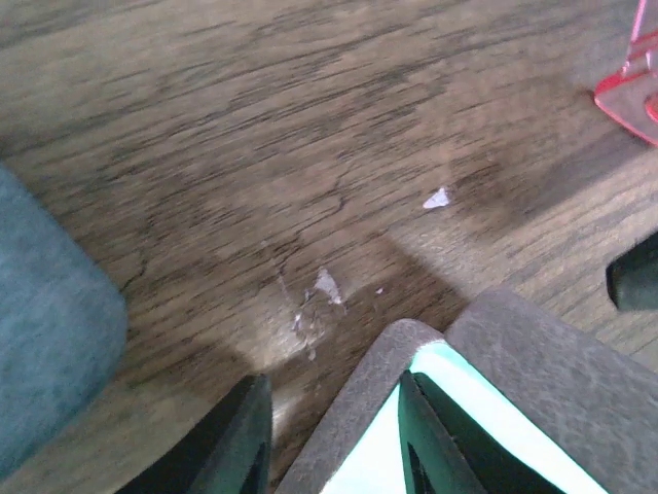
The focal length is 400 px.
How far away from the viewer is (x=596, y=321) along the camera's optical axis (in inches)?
5.68

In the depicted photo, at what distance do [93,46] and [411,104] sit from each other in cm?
6.7

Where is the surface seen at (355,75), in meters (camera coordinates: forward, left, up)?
(0.090, -0.005, 0.039)

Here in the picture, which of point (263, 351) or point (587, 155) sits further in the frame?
point (587, 155)

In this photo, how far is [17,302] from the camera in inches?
1.77

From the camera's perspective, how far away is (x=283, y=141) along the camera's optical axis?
8.7 cm

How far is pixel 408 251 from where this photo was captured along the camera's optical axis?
0.106m

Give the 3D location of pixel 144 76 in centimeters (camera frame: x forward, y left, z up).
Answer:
(7.4, 3.5, 3.2)

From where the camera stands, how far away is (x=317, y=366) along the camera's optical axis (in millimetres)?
102

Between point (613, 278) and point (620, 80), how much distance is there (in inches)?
2.32

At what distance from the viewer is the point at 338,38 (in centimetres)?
8.7

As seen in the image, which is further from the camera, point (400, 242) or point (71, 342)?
point (400, 242)

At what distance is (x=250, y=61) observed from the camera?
0.081 metres

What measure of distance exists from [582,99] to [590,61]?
1.1 cm

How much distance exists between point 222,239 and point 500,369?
65mm

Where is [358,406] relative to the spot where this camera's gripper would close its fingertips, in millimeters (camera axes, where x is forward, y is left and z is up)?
(4, -6, -4)

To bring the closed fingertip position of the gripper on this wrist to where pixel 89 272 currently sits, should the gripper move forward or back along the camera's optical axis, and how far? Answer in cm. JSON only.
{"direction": "back", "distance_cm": 3.4}

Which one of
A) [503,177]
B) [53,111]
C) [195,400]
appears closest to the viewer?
[53,111]

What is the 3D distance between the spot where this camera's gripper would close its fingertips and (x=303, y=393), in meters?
0.011

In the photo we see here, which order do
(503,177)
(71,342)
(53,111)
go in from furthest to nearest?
(503,177)
(53,111)
(71,342)

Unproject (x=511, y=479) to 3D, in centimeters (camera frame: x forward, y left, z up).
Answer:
(5.1, -2.3, -2.9)

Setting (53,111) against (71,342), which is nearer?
(71,342)

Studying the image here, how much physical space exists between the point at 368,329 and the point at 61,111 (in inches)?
3.20

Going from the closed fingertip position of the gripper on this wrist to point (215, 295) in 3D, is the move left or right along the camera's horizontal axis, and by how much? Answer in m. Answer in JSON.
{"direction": "left", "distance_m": 0.026}

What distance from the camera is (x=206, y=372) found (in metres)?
0.091

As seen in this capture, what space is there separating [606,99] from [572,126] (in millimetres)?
15

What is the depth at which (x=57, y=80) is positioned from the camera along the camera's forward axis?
0.227 ft
